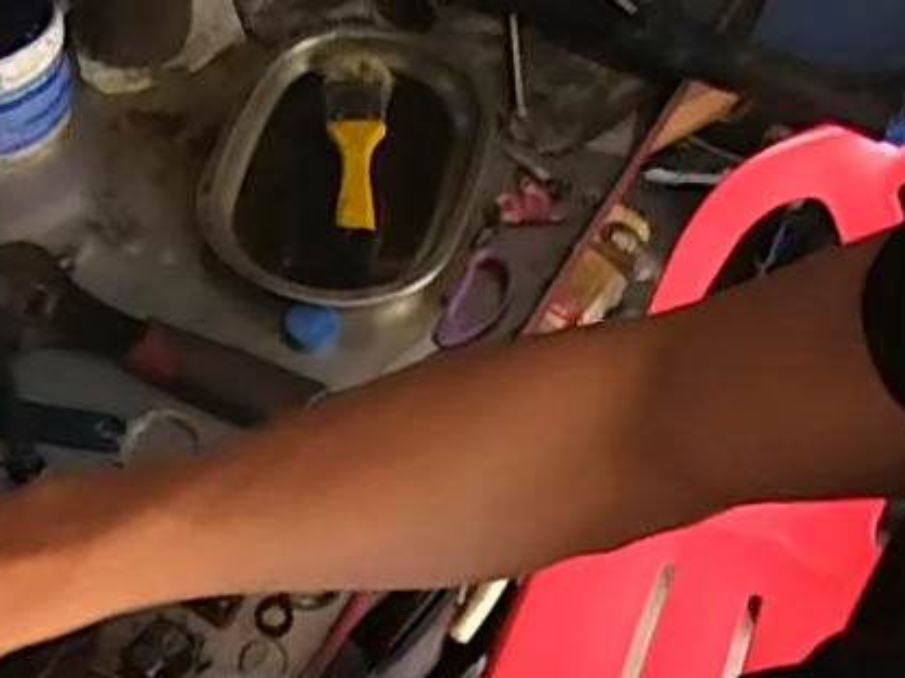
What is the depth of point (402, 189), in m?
0.751
